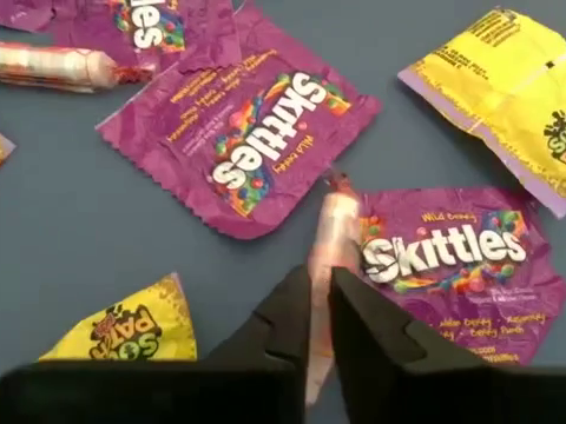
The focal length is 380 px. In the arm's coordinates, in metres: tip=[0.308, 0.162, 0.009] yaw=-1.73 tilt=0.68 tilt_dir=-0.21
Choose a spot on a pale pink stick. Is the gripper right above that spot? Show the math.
Pale pink stick: pixel (333, 230)
Spot straight below the gripper: (316, 287)
Offset right in the picture ≈ 0.005 m
Offset up in the picture ≈ 0.017 m
Picture right, in the arm's axes = (cos(yaw), sin(yaw)) = (cos(-1.73), sin(-1.73)) = (-0.159, -0.987)
Picture up, in the arm's axes = (-sin(yaw), cos(yaw)) = (0.987, -0.159)
Move = offset right × picture right + offset up × picture up = 0.005 × (-0.159, -0.987) + 0.017 × (0.987, -0.159) = (0.016, -0.008) m
Goal = tip + move = (0.308, 0.162) + (0.016, -0.008) = (0.324, 0.154) m
Distance to move = √(0.016² + (-0.008)²) = 0.018 m
Lined up (within 0.02 m)? 0.018 < 0.02, so yes
